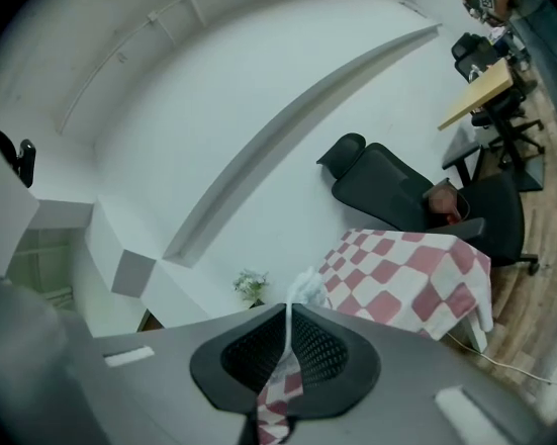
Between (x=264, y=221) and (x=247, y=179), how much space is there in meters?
0.285

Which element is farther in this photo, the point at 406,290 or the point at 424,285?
the point at 406,290

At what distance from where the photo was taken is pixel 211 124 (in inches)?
31.08

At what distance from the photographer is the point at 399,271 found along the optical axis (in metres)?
0.283

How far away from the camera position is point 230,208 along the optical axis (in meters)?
0.929

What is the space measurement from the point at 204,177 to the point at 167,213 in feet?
1.061

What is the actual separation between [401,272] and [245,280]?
29.07 inches

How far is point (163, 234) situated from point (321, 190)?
994 millimetres

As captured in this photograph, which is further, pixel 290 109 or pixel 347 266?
pixel 290 109

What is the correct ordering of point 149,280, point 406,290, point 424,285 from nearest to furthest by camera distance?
1. point 424,285
2. point 406,290
3. point 149,280

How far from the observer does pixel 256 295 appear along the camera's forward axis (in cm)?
81.5

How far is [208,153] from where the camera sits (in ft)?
2.568

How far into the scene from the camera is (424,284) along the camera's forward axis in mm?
203

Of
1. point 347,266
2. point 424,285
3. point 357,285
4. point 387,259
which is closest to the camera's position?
point 424,285

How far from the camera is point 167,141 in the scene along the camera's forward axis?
0.825 m

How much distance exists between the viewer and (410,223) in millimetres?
598

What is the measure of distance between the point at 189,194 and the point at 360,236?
35.56 inches

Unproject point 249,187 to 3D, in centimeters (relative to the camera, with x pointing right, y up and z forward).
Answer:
(-18.0, 21.4, 91.9)

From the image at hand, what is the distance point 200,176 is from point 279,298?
33.87 inches

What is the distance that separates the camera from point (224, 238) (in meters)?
0.932

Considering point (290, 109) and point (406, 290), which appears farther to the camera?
point (290, 109)

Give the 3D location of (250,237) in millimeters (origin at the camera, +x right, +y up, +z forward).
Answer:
(-173, -88, 916)

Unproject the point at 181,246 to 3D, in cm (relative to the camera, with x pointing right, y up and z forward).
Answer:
(-66.2, -15.6, 94.0)
